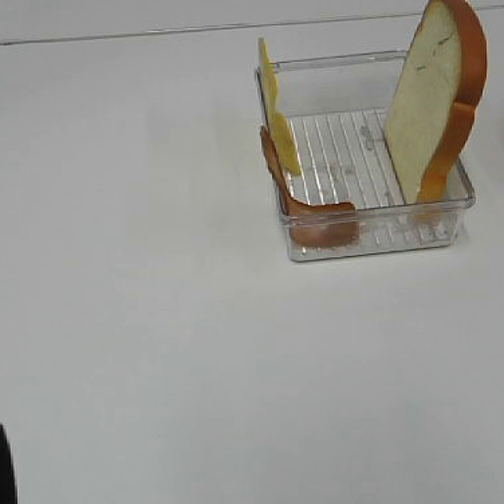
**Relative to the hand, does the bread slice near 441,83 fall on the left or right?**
right

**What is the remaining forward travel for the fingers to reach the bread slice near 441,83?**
14.3 in

